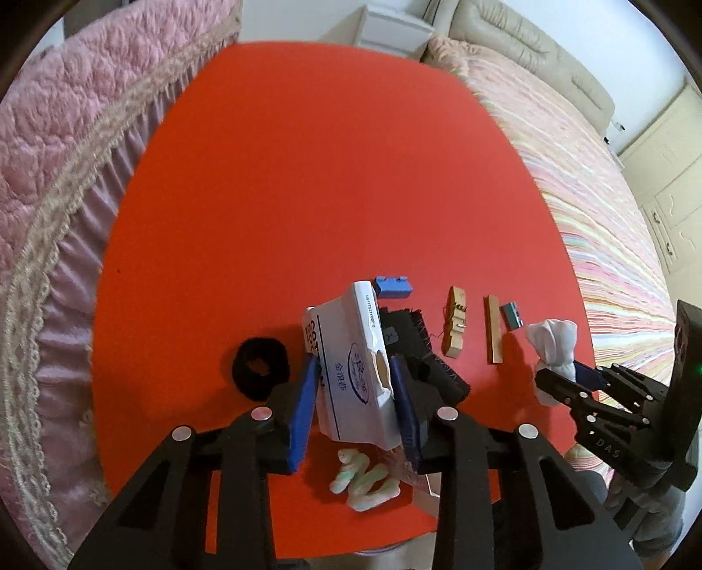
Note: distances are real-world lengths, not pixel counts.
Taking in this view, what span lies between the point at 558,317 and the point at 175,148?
45.5 centimetres

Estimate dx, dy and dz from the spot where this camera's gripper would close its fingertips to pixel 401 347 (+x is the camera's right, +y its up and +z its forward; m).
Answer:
(0.028, 0.005, 0.023)

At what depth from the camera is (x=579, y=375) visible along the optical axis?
6.50 inches

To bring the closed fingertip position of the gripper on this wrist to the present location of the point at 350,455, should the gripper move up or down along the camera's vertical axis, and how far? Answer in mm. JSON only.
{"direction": "down", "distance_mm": 54}

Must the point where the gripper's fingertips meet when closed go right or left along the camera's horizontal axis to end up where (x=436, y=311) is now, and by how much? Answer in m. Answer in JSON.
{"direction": "right", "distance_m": 0.065}

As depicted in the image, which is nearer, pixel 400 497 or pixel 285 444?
pixel 285 444

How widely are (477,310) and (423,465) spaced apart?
0.179 meters

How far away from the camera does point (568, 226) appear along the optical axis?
1.392ft

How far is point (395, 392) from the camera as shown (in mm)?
93

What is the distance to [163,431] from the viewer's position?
12.7 cm

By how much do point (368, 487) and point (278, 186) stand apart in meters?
0.230

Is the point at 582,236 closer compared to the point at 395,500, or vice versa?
the point at 395,500

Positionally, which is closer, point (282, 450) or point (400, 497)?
point (282, 450)

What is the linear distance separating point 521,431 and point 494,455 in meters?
0.011

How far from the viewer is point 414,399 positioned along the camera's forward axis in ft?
0.272

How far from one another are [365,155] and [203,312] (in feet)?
0.691

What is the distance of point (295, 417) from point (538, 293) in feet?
0.918

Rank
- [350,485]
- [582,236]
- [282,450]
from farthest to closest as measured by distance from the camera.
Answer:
[582,236], [350,485], [282,450]

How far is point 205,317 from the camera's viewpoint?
16.1cm

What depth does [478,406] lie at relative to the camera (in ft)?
0.610

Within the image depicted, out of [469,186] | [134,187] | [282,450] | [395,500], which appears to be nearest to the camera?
[282,450]

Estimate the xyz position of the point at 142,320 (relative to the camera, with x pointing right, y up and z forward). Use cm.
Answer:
(-14.9, -1.6, 14.7)

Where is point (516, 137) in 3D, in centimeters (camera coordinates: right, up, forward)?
(43.1, 42.5, 52.7)

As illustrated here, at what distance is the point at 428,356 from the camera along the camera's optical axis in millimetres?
154

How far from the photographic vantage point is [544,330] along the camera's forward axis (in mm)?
179

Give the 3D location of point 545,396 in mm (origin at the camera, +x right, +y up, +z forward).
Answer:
(158, -82, 170)

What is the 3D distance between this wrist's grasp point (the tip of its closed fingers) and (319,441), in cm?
6.4
